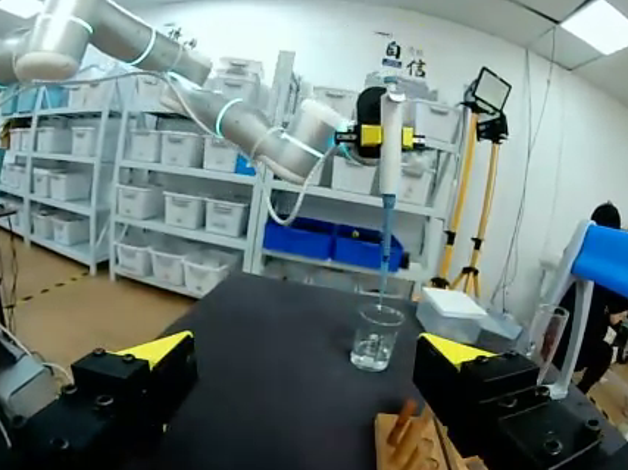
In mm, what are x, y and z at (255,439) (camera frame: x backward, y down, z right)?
(-253, 202, -57)

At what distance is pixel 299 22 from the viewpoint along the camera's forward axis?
7.069ft

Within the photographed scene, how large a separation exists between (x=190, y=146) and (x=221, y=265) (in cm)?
83.8

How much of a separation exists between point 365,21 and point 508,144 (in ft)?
5.15

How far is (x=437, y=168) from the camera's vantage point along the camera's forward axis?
2.02 meters

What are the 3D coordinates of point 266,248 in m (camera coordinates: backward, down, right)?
(-1.902, 0.086, -0.290)

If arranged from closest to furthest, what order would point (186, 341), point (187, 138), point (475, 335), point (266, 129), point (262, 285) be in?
point (186, 341) < point (475, 335) < point (266, 129) < point (262, 285) < point (187, 138)

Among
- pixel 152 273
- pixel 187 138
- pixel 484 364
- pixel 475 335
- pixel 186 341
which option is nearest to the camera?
pixel 484 364

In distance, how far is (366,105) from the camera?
441 mm

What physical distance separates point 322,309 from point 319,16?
2489 millimetres

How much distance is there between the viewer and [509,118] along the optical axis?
211.3 cm

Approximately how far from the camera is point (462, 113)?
1671 mm

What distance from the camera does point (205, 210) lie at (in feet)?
6.75

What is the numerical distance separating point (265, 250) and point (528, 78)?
8.820ft

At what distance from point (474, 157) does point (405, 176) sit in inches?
34.45

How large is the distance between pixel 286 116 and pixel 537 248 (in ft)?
7.80

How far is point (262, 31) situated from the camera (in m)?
2.19

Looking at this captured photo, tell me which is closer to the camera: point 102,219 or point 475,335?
point 475,335

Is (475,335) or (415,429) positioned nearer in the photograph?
(415,429)

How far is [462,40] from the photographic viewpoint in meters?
2.04

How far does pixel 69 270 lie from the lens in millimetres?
2007

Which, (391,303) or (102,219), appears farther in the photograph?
(102,219)

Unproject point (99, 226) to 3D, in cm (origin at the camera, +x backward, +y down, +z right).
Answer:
(-217.5, -6.1, -181.5)
